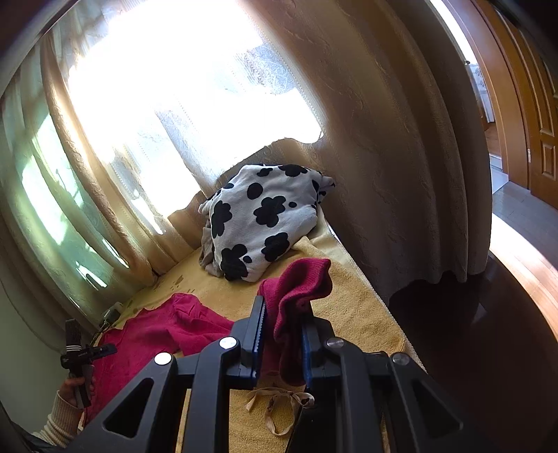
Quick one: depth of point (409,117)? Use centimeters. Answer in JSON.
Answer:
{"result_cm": 45}
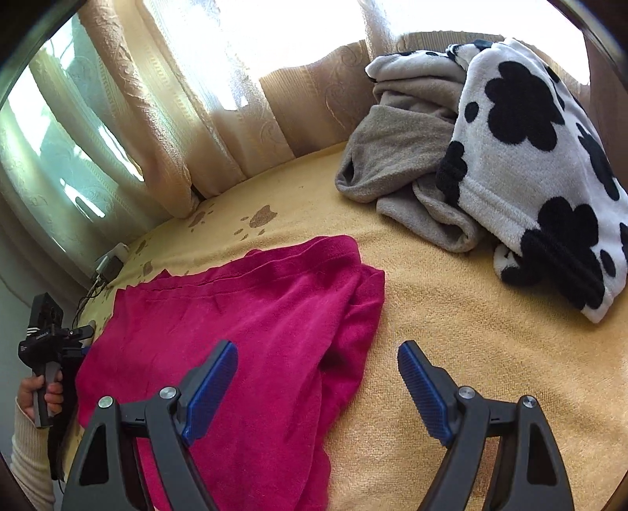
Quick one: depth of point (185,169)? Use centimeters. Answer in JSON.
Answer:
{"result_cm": 32}
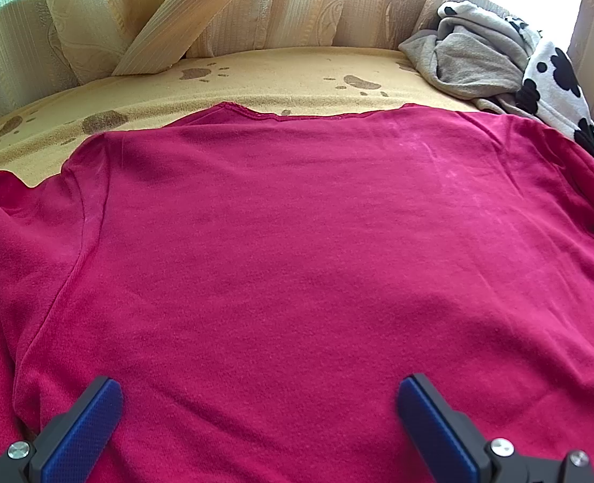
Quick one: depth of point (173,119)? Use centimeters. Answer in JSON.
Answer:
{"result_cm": 24}
